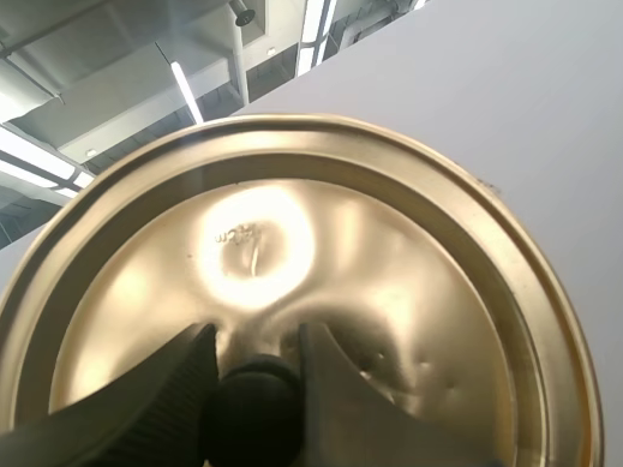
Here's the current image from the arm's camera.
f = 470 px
What depth does the camera see the point at [24, 3] at? Reply in plain English. The distance between the camera and the point at [24, 3] comes out to 4.6 feet.
Depth estimate for the point at [577, 277], please. Reply in plain English. The camera is separated from the point at [577, 277] by 1.5 feet.
I want to know how far the point at [562, 171] is from the camera. Reply in plain English. The camera is separated from the point at [562, 171] by 1.5 feet.
Please tell me the depth of the point at [569, 275] as seen from the camera. Reply in plain English. The depth of the point at [569, 275] is 1.5 feet.
Report the depth value at the point at [366, 1]. Reply in plain English. The distance between the lens and the point at [366, 1] is 8.1 feet.
distance from camera to the point at [342, 12]? Reply in plain English. From the viewpoint of this photo, the point at [342, 12] is 8.0 feet away.
